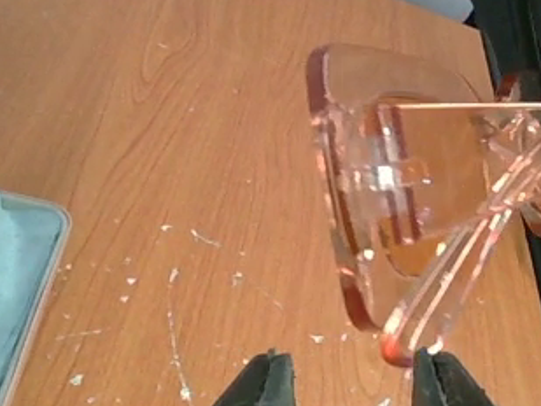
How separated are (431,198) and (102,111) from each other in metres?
0.40

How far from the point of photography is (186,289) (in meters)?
0.40

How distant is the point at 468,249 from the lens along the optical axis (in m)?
0.11

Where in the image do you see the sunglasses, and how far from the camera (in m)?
(464, 191), 0.114 m

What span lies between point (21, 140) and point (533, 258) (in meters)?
0.38

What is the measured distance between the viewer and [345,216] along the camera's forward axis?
0.09m

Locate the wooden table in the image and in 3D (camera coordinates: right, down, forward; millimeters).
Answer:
(51, 25), at (-164, -134, 525)

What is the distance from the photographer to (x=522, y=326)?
464mm

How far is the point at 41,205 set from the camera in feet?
1.28

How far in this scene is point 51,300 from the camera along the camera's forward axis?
0.37 metres

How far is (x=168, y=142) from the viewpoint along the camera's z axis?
47.8 cm

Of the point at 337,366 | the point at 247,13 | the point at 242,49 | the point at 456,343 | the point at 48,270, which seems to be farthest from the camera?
the point at 247,13

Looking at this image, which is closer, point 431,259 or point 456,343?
point 431,259

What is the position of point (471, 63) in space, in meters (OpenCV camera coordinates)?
(0.213, -0.147, 0.701)

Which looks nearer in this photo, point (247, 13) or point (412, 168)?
point (412, 168)

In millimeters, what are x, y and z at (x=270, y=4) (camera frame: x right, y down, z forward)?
(0, -190, 648)

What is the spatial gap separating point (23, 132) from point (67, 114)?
0.03m

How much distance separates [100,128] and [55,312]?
0.475 ft

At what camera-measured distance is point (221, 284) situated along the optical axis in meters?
0.41
